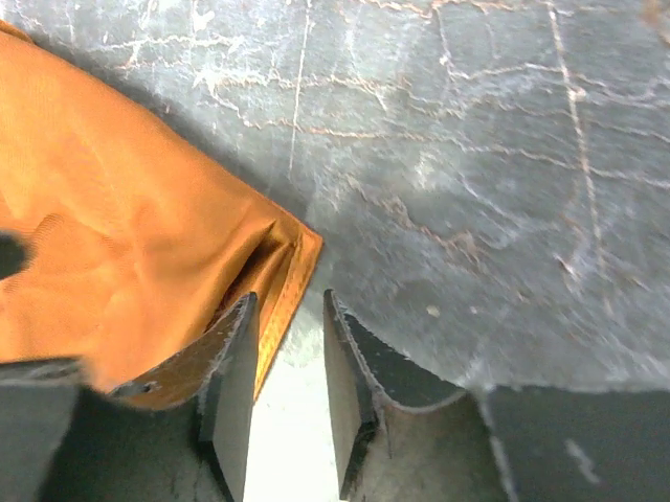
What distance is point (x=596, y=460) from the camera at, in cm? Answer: 3.2 cm.
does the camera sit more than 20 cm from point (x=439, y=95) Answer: Nope.
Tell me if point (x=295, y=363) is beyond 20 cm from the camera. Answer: Nope.
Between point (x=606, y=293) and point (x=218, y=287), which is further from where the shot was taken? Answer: Point (x=218, y=287).
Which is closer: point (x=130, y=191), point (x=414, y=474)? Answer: Point (x=414, y=474).
